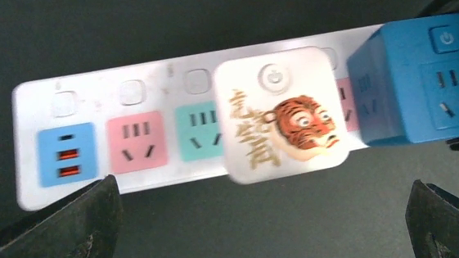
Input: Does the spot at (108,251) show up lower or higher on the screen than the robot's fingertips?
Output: lower
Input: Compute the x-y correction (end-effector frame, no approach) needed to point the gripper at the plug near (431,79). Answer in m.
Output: right: 0.077 meters / up: 0.011 meters
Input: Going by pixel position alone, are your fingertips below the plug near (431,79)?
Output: yes
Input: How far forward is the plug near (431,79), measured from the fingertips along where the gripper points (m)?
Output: 0.065 meters
